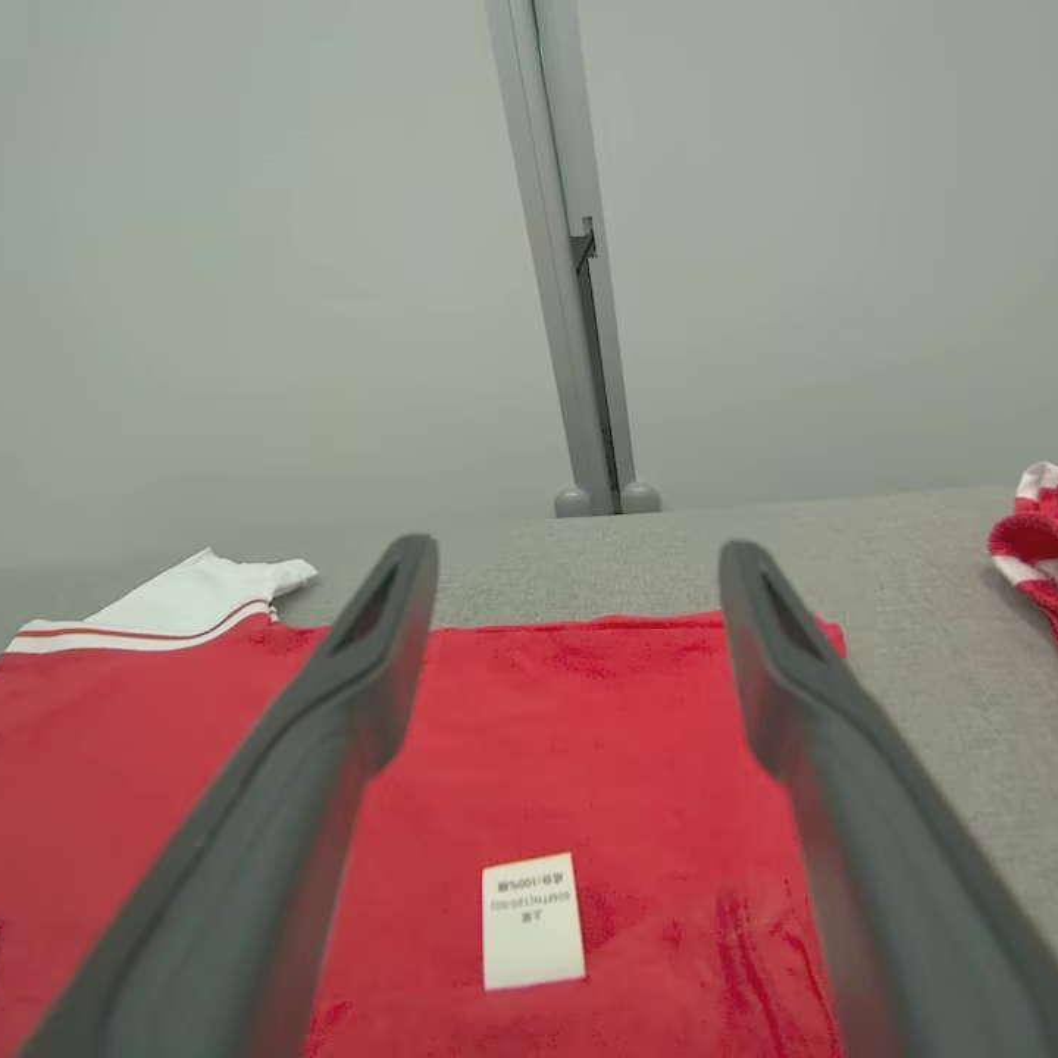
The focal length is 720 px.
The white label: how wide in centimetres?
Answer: 2.5 cm.
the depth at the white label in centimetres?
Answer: 19.3 cm.
